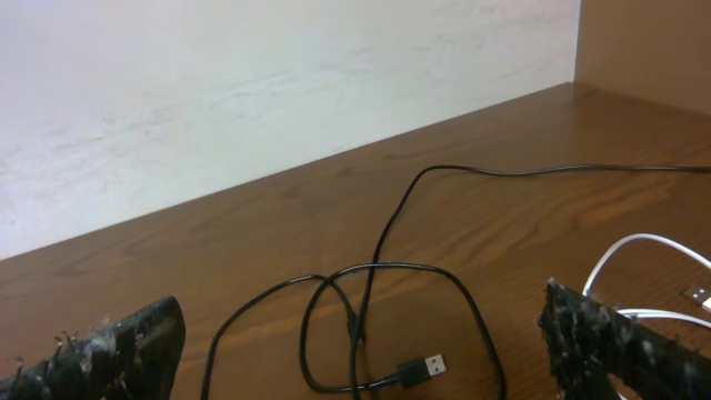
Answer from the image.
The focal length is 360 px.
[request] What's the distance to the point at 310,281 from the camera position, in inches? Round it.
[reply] 15in.
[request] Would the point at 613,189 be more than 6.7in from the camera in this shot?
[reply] Yes.
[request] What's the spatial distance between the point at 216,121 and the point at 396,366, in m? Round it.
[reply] 0.44m.
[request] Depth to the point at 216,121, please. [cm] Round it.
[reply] 55cm.
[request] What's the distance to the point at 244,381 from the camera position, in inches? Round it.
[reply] 11in.
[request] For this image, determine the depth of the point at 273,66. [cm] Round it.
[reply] 53cm.
